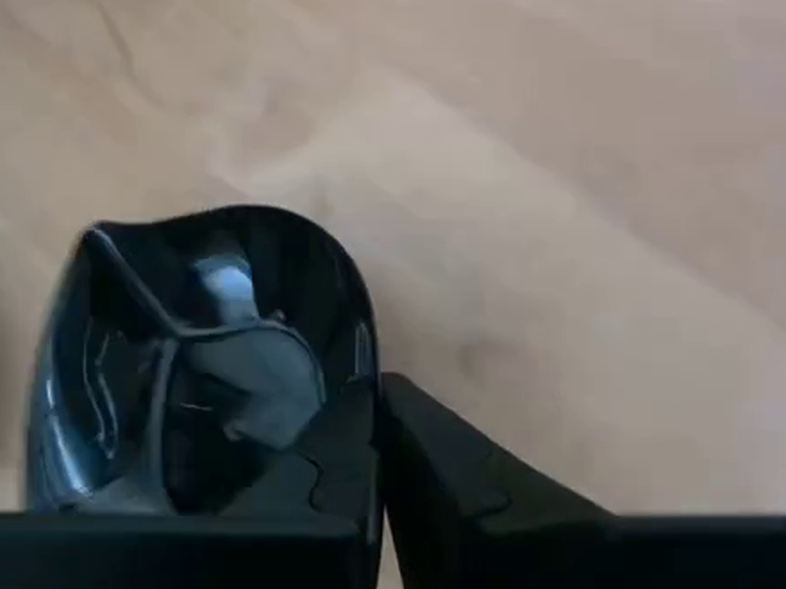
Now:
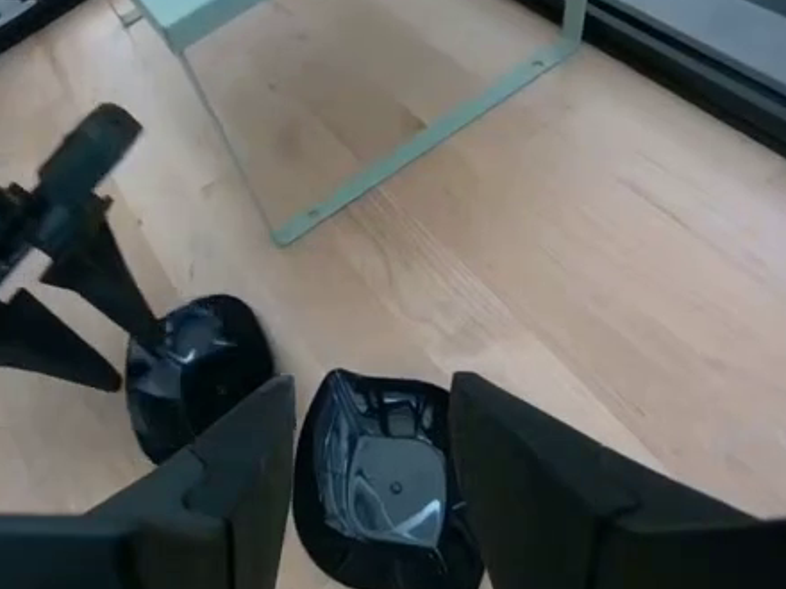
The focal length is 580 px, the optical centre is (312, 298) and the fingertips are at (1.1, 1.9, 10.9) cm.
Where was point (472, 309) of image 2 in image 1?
[277, 59]
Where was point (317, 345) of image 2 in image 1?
[23, 214]
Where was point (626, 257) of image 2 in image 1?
out of view
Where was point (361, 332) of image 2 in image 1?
[94, 165]
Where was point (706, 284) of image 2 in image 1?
out of view
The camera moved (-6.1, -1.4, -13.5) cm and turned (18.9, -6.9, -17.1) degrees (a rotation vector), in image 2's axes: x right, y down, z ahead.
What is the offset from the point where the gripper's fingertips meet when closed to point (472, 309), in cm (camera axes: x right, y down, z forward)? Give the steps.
Same point in image 1: (277, 59)
Lens distortion: small
Corrected for the turn = (277, 59) rotated by (-18.9, 6.9, 17.1) degrees = (386, 270)
Parallax in x = 386 - 472 = -86 px
Pixels from centre = 386 - 312 = 74 px
Depth = (focal length × move right - pixels from centre × move ahead) / parallax = (580 × (-6.1) - 74 × (-13.5)) / (-86) = (-3538 - (-999)) / (-86) = -2539 / (-86) = 29.5 cm
Right of the camera = (x - centre x) × depth / focal length = (472 - 312) × 29.5 / 580 = 8.1 cm
Down from the camera = (y - centre y) × depth / focal length = (309 - 298) × 29.5 / 580 = 0.6 cm
Offset = (right, down, depth) - fingertips = (8.1, 0.6, 29.5) - (1.1, 1.9, 10.9) = (7.0, -1.3, 18.6) cm
Is that point where the fingertips would close? no
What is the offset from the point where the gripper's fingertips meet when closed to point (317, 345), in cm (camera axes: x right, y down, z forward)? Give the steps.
Same point in image 1: (23, 214)
Lens distortion: small
Corrected for the turn = (23, 214) rotated by (-18.9, 6.9, 17.1) degrees = (116, 337)
Parallax in x = 116 - 317 = -201 px
Pixels from centre = 116 - 312 = -196 px
Depth = (focal length × move right - pixels from centre × move ahead) / parallax = (580 × (-6.1) - (-196) × (-13.5)) / (-201) = (-3538 - 2646) / (-201) = -6184 / (-201) = 30.8 cm
Right of the camera = (x - centre x) × depth / focal length = (317 - 312) × 30.8 / 580 = 0.3 cm
Down from the camera = (y - centre y) × depth / focal length = (345 - 298) × 30.8 / 580 = 2.5 cm
Offset = (right, down, depth) - fingertips = (0.3, 2.5, 30.8) - (1.1, 1.9, 10.9) = (-0.8, 0.6, 19.9) cm
Is that point where the fingertips would close? no
